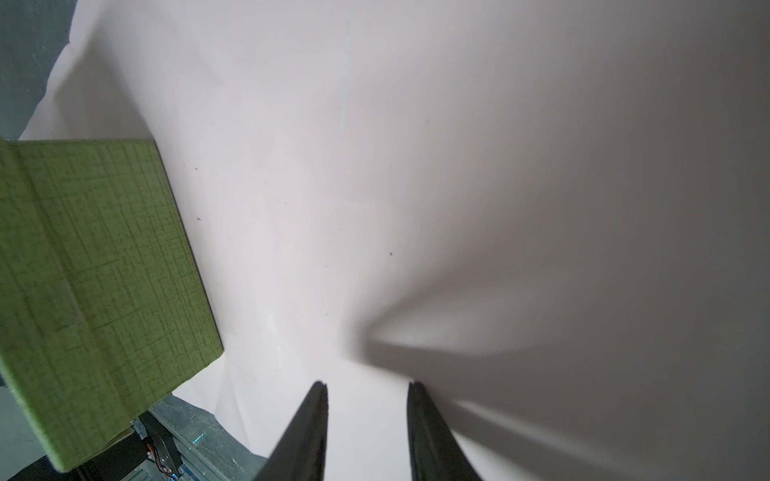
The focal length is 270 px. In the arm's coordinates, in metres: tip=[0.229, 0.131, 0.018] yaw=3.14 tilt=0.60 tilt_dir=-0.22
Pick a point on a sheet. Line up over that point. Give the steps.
Sheet: at (469, 186)
Where the gripper would land: (382, 373)
Offset right in the image ≈ 0.024 m
Offset up in the image ≈ 0.069 m
Image right, in the arm's axes = (cos(yaw), sin(yaw)) = (cos(3.14), sin(3.14)) = (-1.000, 0.002)
Image up, in the arm's axes = (-sin(yaw), cos(yaw)) = (-0.002, -1.000)
Move = offset right × image right + offset up × image up = 0.024 × (-1.000, 0.002) + 0.069 × (-0.002, -1.000) = (-0.024, -0.069) m
New position = tip + move = (0.229, 0.131) + (-0.024, -0.069) = (0.205, 0.062) m
Length of the move = √((-0.024)² + (-0.069)²) = 0.073 m
Lined up already (within 0.02 m)? 0.073 ≥ 0.02, so no
